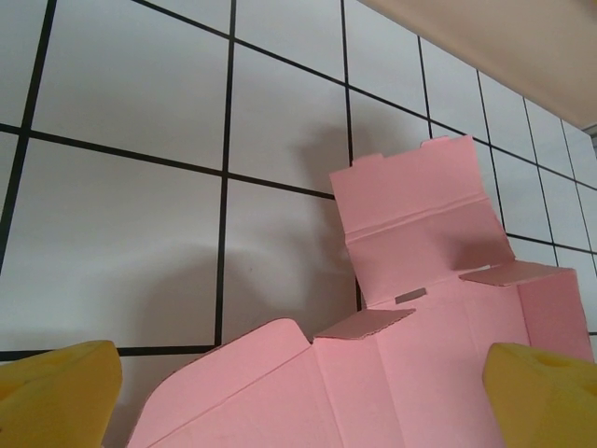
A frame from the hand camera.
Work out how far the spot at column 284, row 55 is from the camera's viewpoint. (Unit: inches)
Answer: Around 11 in
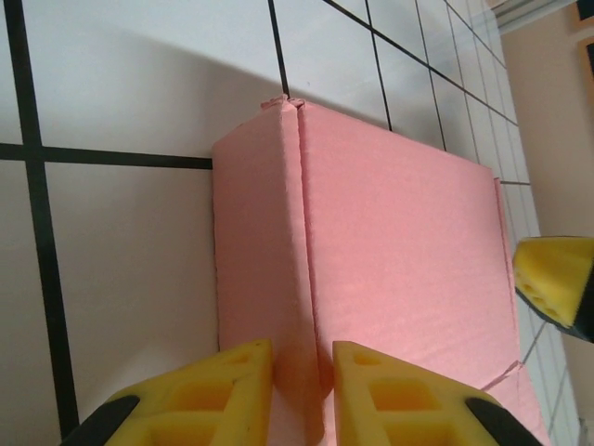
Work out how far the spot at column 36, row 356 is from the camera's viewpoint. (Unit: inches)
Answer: Around 3 in
